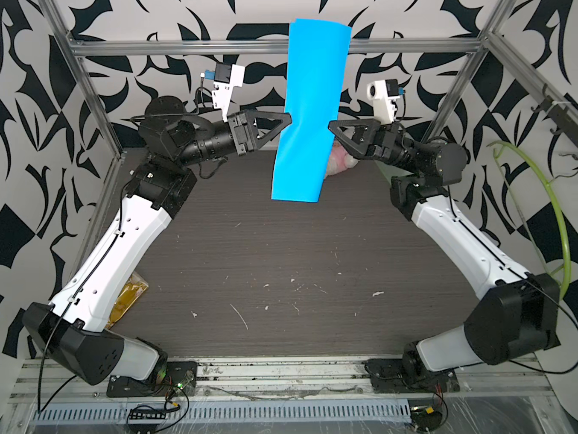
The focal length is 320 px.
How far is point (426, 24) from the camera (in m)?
0.91
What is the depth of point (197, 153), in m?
0.51
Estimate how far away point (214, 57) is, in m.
0.98
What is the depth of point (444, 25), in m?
0.91
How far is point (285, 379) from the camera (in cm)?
76.4
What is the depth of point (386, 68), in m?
1.01
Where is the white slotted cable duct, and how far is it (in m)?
(67, 415), 0.708 m
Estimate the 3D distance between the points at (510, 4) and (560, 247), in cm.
62.3
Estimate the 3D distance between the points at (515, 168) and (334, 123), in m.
0.61
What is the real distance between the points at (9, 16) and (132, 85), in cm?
35.5
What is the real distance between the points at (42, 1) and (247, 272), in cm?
89.0
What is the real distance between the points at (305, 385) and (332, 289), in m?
0.24
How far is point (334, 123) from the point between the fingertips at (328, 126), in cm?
1.2
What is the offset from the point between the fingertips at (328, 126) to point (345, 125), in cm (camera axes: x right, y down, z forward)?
3.0, -0.1, -0.1
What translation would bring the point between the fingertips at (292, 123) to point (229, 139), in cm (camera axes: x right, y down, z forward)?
-10.2, 3.1, -2.9
